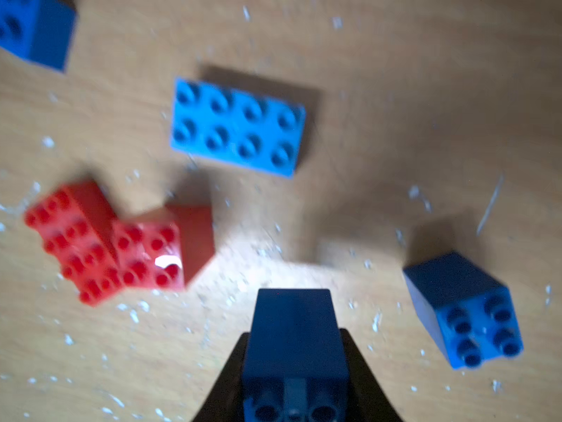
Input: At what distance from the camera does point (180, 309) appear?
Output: 16.1 centimeters
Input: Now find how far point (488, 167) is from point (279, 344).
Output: 13.6 centimeters
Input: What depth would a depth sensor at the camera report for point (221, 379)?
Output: 7.2 centimeters
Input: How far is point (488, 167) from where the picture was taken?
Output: 12.4 centimeters
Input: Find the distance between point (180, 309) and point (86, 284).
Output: 5.4 centimeters
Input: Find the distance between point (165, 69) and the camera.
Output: 13.0 centimeters
